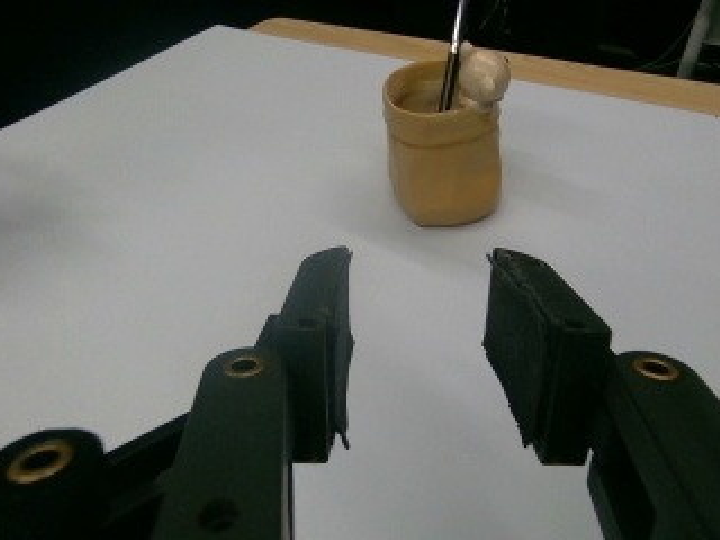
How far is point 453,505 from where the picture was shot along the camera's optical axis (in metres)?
0.197

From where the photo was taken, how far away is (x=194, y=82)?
1.791 feet

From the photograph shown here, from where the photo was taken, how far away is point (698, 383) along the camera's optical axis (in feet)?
0.213

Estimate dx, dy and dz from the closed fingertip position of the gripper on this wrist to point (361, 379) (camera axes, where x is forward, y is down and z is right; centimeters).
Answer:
(13.4, 4.8, -1.2)

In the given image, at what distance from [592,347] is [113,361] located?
0.898ft

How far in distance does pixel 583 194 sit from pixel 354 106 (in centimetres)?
22.7

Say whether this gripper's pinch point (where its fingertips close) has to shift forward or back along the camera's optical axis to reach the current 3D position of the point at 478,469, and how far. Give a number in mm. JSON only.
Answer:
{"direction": "forward", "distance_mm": 93}

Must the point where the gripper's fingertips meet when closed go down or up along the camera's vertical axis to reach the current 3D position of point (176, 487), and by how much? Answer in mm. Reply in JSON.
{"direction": "down", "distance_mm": 16}

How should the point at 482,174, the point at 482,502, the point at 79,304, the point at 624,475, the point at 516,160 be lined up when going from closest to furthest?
the point at 624,475, the point at 482,502, the point at 482,174, the point at 79,304, the point at 516,160

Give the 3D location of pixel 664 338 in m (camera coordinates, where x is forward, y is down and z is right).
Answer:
(0.234, 0.034, 0.150)

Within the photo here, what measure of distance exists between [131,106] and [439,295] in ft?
1.380

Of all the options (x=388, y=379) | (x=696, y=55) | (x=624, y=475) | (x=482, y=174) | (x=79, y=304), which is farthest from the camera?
(x=696, y=55)

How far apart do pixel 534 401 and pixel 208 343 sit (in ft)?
0.756

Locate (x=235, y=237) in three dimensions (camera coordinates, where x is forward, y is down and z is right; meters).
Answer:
(0.341, -0.023, -0.086)

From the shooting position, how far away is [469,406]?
0.742 feet

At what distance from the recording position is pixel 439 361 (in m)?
0.246

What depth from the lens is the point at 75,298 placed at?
32.3cm

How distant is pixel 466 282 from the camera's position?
27.9 cm

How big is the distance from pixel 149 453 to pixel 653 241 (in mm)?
295

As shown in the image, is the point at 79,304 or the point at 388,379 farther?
the point at 79,304

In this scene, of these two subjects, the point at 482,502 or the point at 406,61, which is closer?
the point at 482,502

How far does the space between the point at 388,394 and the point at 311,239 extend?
129mm

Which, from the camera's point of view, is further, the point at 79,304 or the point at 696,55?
the point at 696,55

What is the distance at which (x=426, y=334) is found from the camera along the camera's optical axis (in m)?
0.259

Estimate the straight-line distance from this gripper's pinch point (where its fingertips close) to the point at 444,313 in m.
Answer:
0.159

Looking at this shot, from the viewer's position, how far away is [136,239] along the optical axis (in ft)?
1.170

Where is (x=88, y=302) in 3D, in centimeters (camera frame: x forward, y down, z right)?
(31.7, 2.1, -17.3)
